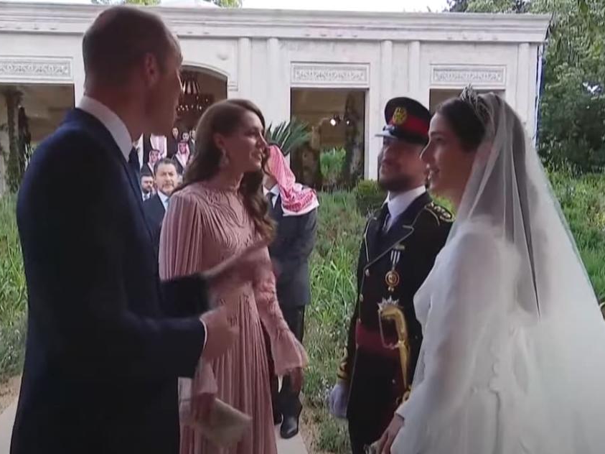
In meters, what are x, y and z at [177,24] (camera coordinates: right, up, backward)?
(-0.53, 0.86, -2.71)

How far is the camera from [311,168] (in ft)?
10.2

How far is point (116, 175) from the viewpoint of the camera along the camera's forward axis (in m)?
0.84

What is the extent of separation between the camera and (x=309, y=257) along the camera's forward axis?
2830 millimetres

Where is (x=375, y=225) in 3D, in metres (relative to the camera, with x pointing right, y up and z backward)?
(0.18, 0.00, -1.55)

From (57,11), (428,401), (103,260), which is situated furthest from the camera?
(57,11)

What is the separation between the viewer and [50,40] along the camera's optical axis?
2.59 m

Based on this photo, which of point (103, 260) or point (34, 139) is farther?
point (34, 139)

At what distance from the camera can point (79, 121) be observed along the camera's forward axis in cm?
86

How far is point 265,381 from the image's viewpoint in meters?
1.54

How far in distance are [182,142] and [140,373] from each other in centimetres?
221

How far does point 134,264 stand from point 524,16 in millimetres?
2464

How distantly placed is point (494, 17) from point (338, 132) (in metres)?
0.89

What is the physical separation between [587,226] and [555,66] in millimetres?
709

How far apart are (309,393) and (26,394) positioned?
2.05 m

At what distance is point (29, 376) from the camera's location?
2.85 ft

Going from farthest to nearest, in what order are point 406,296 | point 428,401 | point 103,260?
point 406,296 > point 428,401 > point 103,260

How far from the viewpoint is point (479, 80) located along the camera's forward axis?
2.80 meters

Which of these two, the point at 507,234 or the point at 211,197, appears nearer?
the point at 507,234

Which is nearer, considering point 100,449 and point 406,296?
point 100,449

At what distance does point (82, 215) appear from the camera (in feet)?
2.53

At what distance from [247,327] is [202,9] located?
5.63 ft

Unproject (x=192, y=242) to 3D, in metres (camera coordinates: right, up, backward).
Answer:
(-0.24, -0.03, -1.42)
